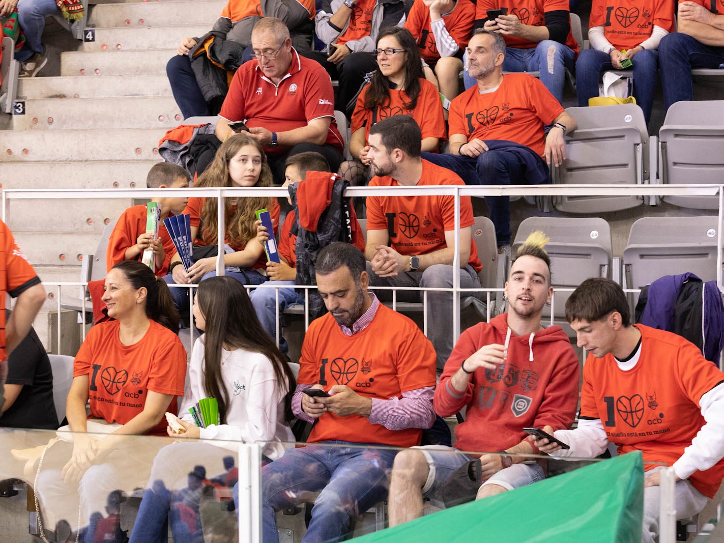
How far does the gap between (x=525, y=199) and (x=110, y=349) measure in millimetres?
3415

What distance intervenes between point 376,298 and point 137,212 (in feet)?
7.16

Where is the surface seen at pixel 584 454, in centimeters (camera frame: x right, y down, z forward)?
(77, 63, 602)

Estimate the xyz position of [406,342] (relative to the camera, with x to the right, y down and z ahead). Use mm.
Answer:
(170, 268, 6599)

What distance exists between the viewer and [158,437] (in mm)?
4282

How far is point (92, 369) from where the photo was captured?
713cm

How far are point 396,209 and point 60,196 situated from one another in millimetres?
1592

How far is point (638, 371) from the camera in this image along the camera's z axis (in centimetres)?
600

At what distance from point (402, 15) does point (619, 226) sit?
2691 mm

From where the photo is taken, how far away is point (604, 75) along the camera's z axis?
10258mm

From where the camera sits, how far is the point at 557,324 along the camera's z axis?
8.15 metres

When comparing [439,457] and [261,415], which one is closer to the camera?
[439,457]

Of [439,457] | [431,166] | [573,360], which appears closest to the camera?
[439,457]

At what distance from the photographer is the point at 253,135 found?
920cm

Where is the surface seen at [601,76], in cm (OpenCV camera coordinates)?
(142, -116, 1036)

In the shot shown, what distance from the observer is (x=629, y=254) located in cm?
817

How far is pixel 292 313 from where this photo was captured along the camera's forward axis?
804 centimetres

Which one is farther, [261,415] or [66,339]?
[66,339]

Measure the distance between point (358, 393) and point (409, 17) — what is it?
5.02m

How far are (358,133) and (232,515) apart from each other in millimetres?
6127

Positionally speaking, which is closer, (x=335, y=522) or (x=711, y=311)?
(x=335, y=522)

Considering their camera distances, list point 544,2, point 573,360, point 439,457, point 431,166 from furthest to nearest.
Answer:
point 544,2
point 431,166
point 573,360
point 439,457

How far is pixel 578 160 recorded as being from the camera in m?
9.72
